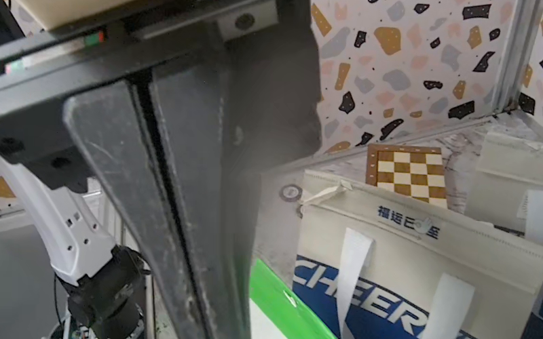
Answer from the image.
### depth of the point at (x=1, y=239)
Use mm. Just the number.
759

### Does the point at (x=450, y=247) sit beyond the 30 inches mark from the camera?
No

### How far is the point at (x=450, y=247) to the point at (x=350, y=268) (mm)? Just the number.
90

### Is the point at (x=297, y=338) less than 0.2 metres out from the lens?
No

